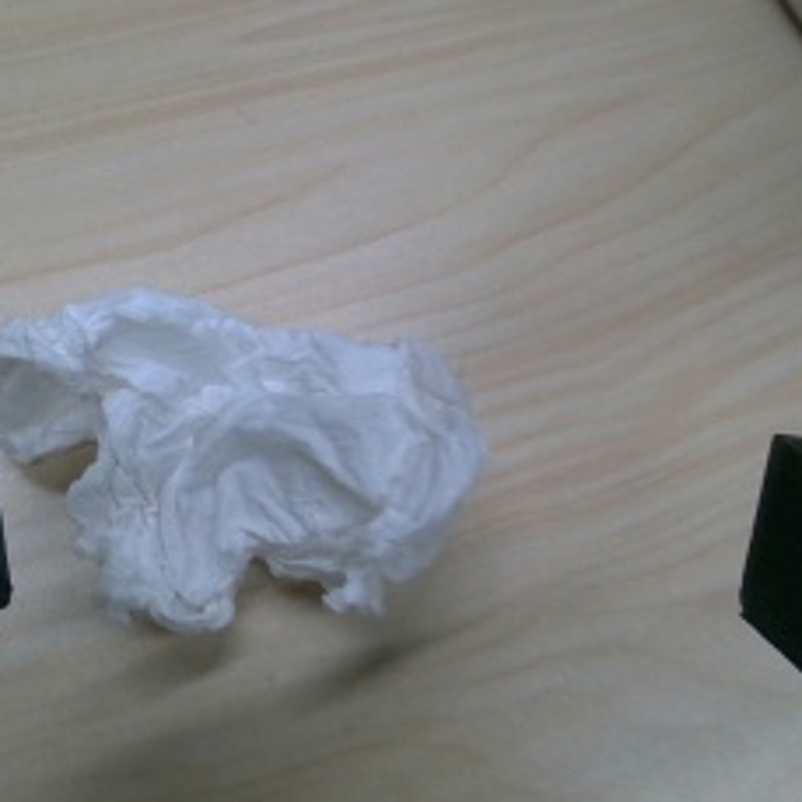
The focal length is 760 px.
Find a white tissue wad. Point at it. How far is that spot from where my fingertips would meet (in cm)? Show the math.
Where the fingertips would meet: pixel (369, 471), depth ~ 11.4 cm
White tissue wad: pixel (292, 446), depth ~ 12.5 cm
Forward = object depth - fingertip depth = 12.5 - 11.4 = 1.1 cm
Right of the fingertips ~ -1.2 cm
Down from the fingertips ~ -0.3 cm
Straight-line distance = sqrt(forward**2 + right**2 + down**2) = sqrt(1.1**2 + (-1.2)**2 + (-0.3)**2) = 1.7 cm
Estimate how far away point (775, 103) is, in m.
0.200
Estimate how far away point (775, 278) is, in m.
0.174
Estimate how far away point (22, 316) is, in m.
0.156
